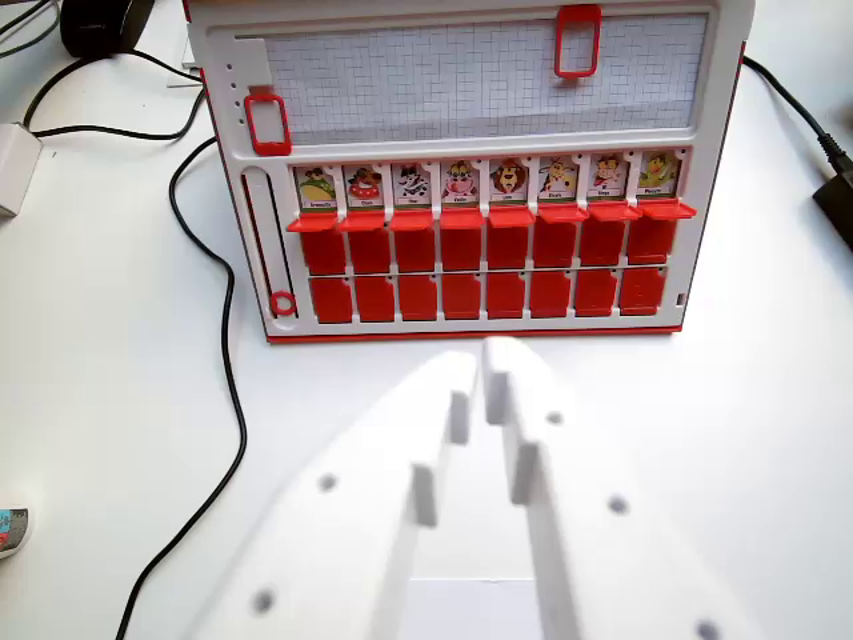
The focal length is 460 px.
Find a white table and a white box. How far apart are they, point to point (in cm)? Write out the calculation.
White table: pixel (107, 400), depth ≈ 33.7 cm
White box: pixel (12, 166), depth ≈ 38.7 cm
Gap in the image plane ≈ 22.1 cm
Depth gap = 38.7 - 33.7 = 5.0 cm
Total distance = √(gap in the image plane² + depth gap²) = √(22.1² + 5.0²) = 22.7 cm
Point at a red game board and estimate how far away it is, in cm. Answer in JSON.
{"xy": [467, 174], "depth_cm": 29.1}
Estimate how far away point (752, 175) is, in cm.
39.7
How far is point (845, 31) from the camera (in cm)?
45.6
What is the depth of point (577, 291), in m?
0.329
